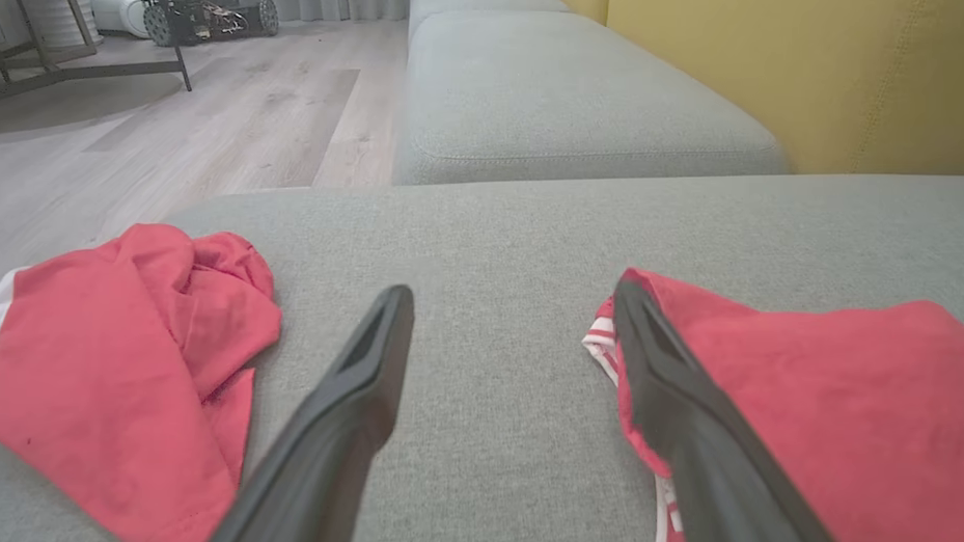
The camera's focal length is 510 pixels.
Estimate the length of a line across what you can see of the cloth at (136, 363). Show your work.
Physical size ≈ 16.6 cm
Endpoints: (50, 479), (233, 235)
Size in pixels = √((233 - 50)² + (479 - 235)²) = 305 px
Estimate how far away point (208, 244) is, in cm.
33.6
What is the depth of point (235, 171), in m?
1.370
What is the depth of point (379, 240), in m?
0.395
